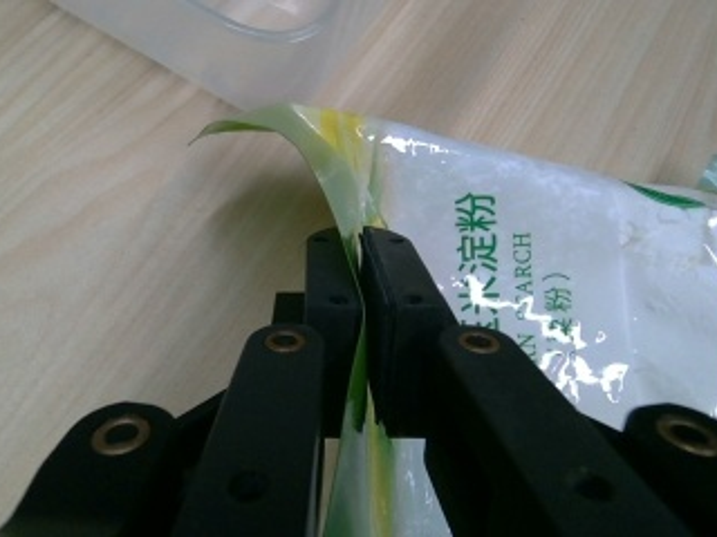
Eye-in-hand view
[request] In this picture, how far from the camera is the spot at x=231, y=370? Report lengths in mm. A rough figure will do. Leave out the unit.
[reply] 152
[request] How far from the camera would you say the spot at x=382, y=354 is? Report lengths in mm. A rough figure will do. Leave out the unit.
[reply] 85
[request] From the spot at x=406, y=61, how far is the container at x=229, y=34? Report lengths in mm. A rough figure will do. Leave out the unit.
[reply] 94
